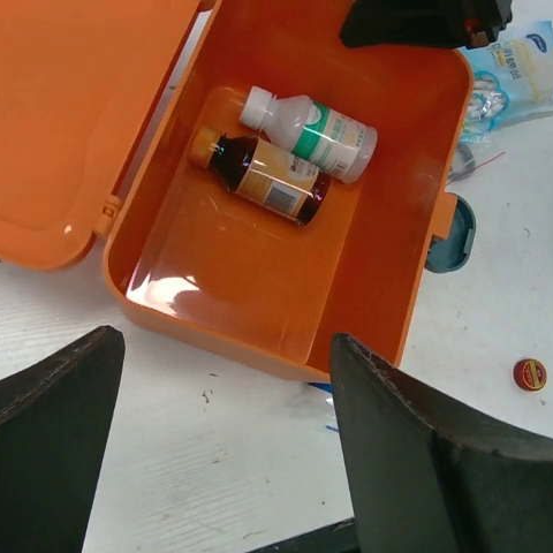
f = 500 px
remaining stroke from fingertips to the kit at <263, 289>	150 mm
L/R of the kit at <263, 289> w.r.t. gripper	Right
